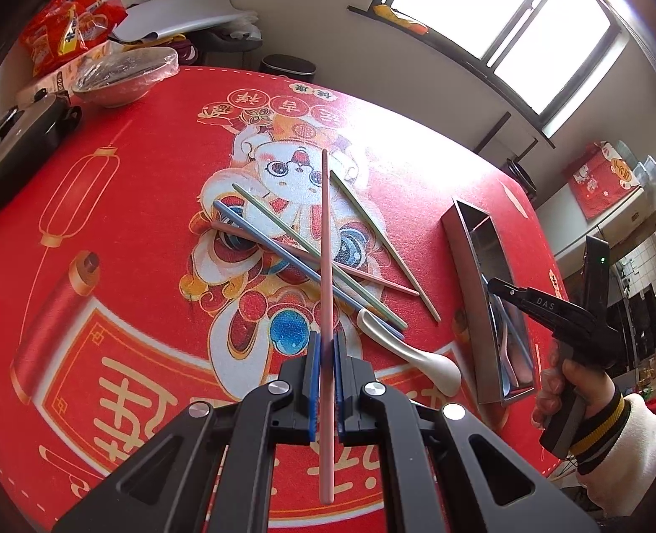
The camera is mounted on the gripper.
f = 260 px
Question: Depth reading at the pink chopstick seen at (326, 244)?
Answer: 6.0 inches

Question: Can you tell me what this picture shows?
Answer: Your black gripper is holding a pink chopstick over a red festive table with more chopsticks, a spoon and a utensil box, while a person's hand holds another black device on the right.

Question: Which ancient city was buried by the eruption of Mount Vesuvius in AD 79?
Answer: The Roman city of Pompeii was buried by the eruption.

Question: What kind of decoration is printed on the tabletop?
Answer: It has a festive design with a cartoon character, gold outlines and Chinese characters on red.

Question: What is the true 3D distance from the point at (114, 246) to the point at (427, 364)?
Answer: 12.5 inches

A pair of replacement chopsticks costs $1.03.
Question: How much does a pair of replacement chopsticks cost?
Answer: $1.03

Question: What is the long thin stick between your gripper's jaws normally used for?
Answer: Picking up food

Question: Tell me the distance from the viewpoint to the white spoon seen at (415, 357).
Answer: 8.8 inches

